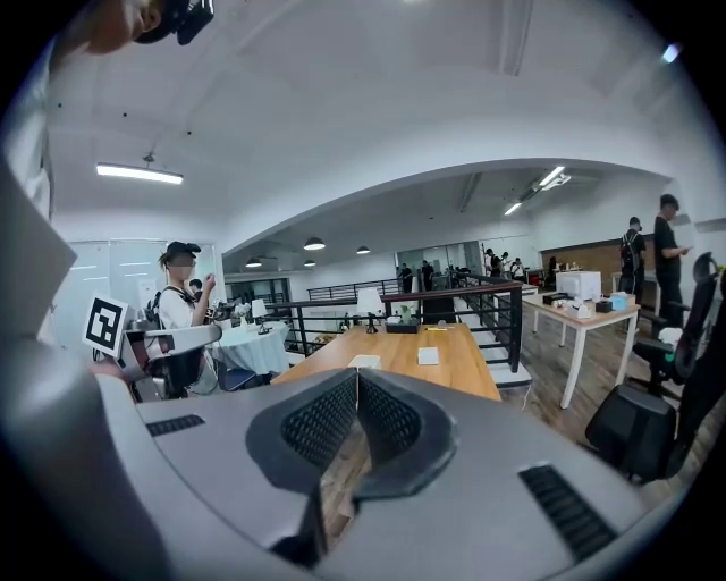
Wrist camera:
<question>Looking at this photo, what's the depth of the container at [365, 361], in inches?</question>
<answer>Roughly 32.0in from the viewpoint.</answer>
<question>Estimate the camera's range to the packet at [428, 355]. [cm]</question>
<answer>About 79.8cm.</answer>
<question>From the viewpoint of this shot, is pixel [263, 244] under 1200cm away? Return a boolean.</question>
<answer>true</answer>
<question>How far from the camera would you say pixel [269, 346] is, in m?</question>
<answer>About 1.617m from the camera.</answer>
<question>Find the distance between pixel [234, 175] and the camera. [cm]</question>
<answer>Close to 266.1cm.</answer>
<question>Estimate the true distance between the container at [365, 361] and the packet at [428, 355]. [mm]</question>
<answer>Roughly 316mm.</answer>
